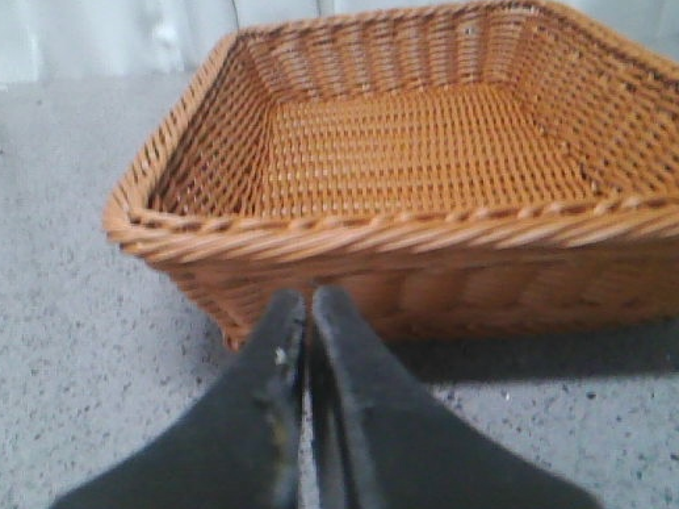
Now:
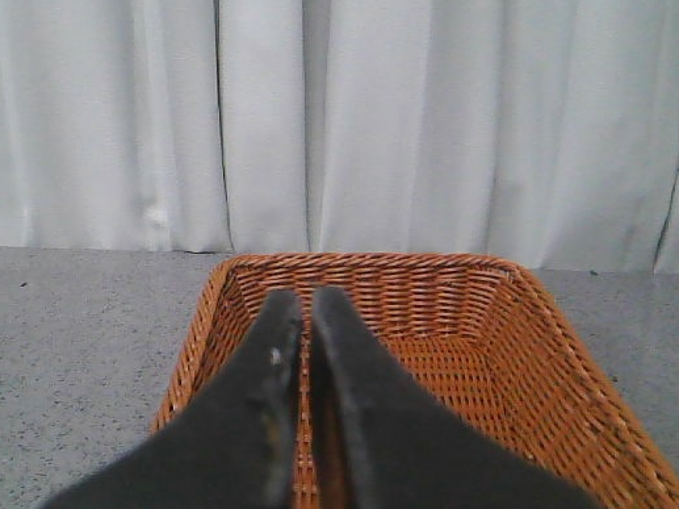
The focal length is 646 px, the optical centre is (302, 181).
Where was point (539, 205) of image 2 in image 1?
out of view
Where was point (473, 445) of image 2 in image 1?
on the gripper
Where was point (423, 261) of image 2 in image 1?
[441, 9]
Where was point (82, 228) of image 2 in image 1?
[91, 54]
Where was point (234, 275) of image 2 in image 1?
[244, 42]
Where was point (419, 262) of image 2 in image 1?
[437, 11]
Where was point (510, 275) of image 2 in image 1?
[535, 8]
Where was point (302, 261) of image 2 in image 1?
[314, 24]
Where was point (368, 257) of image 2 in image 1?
[382, 12]
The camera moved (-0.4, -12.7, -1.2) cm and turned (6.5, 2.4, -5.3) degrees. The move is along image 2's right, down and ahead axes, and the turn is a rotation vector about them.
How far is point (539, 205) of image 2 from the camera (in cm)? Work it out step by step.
Match in image 1: out of view, so can't triangulate
Depth by eye: about 65.2 cm
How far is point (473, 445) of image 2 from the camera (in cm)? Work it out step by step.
Match in image 1: it moves with the camera, so can't triangulate
Depth by eye: about 6.5 cm
